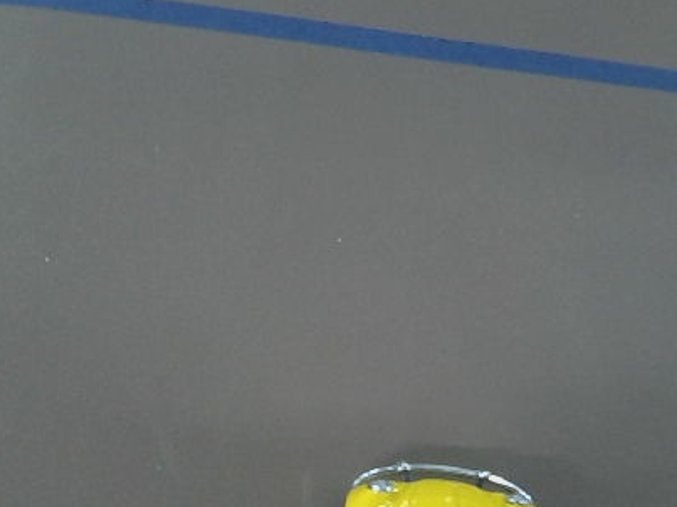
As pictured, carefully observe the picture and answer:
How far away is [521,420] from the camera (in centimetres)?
20.5

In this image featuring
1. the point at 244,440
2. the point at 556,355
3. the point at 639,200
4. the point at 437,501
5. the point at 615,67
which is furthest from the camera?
the point at 615,67

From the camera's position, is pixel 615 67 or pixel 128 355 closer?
pixel 128 355

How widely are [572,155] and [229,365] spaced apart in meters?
0.128

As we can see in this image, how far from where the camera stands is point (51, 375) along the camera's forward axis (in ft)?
0.652

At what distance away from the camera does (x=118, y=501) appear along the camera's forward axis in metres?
0.186

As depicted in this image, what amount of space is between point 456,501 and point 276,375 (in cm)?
7.0

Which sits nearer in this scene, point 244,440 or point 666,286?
point 244,440

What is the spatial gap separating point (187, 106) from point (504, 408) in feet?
0.426

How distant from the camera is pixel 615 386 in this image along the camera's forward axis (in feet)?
0.699

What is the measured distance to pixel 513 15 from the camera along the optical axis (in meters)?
0.275

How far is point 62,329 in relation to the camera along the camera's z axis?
0.672 feet

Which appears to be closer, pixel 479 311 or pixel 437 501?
pixel 437 501

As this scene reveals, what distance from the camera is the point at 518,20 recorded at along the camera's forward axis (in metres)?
0.274

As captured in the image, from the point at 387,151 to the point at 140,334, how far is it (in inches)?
3.64

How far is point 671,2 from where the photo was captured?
0.942 ft

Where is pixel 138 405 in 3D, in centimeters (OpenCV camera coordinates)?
(-5.0, 3.8, 19.7)

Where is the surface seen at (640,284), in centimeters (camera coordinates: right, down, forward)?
(9.1, 0.9, 22.9)

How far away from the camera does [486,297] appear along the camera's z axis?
0.222 m

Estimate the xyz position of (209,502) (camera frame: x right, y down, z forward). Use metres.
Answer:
(-0.031, 0.061, 0.188)

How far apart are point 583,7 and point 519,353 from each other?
0.138m

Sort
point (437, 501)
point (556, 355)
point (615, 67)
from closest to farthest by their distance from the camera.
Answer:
point (437, 501) < point (556, 355) < point (615, 67)

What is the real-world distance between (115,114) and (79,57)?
0.079ft
